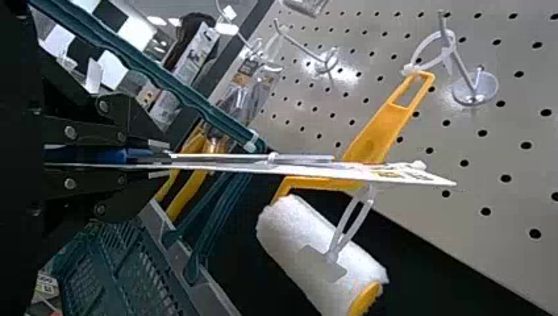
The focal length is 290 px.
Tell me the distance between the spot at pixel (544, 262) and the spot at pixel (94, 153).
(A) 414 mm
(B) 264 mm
B
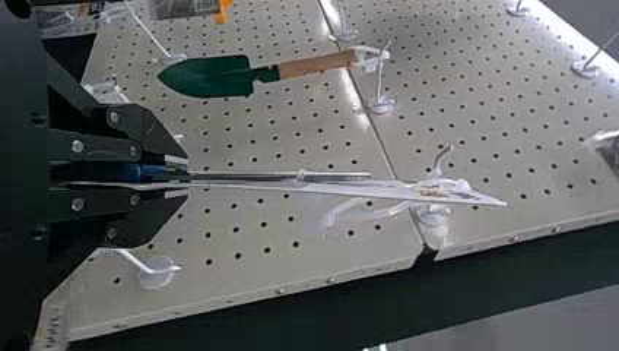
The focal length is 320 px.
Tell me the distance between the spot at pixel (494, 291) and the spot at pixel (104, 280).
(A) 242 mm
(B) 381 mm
B
